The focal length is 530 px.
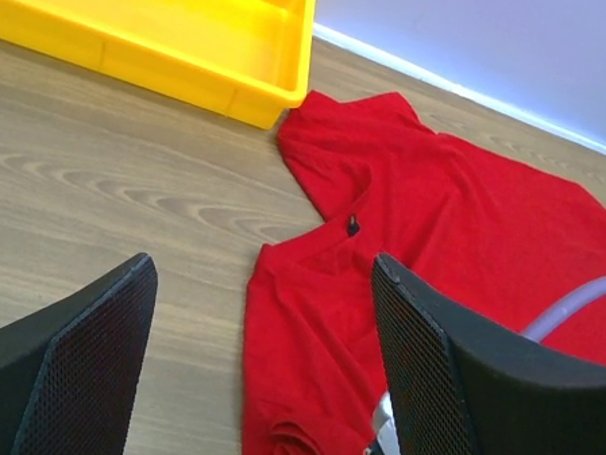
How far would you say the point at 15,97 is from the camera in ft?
1.431

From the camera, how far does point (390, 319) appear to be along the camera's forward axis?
130 mm

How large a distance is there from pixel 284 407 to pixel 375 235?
194 millimetres

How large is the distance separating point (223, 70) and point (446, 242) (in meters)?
0.281

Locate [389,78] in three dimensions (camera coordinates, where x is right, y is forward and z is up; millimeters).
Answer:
(111, 673, 191)

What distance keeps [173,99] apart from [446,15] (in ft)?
1.217

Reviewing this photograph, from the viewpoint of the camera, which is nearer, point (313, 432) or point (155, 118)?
point (313, 432)

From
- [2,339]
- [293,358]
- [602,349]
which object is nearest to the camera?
[2,339]

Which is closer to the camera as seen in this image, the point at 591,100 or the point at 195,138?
the point at 195,138

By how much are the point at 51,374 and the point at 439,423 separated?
64 mm

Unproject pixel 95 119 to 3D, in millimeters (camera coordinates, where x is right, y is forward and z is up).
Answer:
(-185, 458, 96)

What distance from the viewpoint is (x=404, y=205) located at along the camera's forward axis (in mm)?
553

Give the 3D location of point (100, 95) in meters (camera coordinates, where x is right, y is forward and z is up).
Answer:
(-0.187, 0.475, 0.122)

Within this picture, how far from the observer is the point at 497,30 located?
669 millimetres

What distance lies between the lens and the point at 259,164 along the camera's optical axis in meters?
0.508

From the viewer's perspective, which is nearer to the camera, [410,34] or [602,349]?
[602,349]

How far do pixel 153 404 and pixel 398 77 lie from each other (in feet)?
1.660

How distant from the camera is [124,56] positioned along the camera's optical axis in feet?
1.510

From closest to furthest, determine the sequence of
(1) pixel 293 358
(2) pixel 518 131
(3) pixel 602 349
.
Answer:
1. (1) pixel 293 358
2. (3) pixel 602 349
3. (2) pixel 518 131

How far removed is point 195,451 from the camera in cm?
35.2

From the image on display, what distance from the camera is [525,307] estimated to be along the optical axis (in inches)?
21.60

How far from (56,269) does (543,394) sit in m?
0.381

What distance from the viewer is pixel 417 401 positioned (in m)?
0.104
